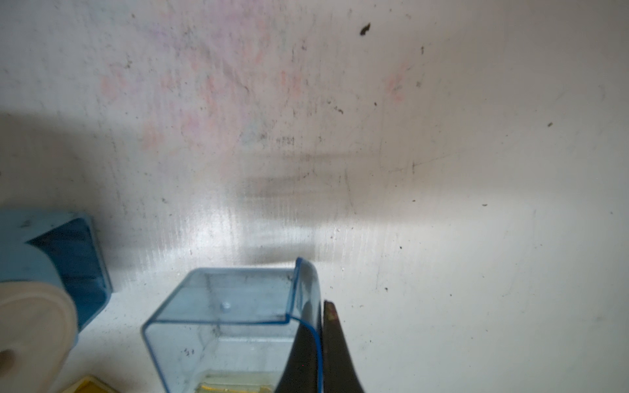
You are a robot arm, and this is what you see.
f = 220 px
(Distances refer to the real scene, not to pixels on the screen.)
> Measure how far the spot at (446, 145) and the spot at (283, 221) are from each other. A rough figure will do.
About 10 centimeters
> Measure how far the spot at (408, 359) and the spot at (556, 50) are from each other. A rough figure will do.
About 21 centimeters
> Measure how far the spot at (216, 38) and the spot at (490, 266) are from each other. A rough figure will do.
About 21 centimeters
